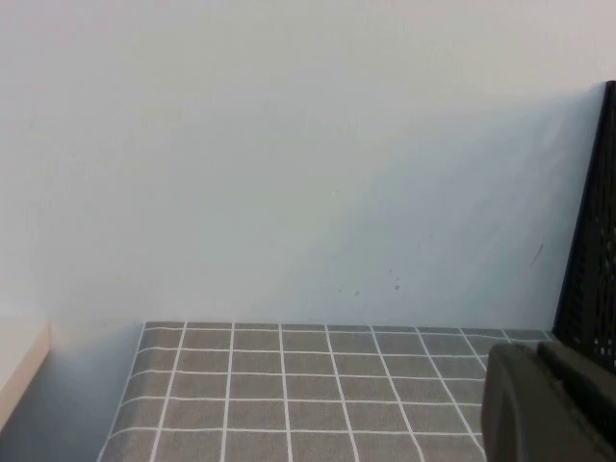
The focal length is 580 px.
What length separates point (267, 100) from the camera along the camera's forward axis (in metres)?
0.530

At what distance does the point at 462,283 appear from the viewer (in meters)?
0.624

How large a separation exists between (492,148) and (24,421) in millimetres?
566

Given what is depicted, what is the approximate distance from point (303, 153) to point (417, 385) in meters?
0.239

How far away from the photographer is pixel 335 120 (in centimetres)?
54.4

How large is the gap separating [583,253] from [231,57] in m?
0.393

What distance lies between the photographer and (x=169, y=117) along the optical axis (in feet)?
1.732

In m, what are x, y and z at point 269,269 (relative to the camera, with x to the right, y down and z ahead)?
(-0.035, 0.031, 0.595)

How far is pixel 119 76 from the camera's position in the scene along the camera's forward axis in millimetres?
511

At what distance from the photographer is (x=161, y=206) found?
55.9 cm

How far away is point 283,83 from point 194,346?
0.862ft

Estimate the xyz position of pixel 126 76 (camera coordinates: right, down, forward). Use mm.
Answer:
(-156, -143, 512)

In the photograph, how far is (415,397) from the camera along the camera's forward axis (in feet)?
1.667

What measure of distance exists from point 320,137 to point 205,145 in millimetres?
107

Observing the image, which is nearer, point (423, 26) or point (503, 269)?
point (423, 26)

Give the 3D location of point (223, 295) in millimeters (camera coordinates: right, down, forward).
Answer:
(-83, 58, 600)

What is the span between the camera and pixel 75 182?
0.543 meters

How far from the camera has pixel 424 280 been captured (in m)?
0.618

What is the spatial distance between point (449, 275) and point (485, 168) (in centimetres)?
11.9
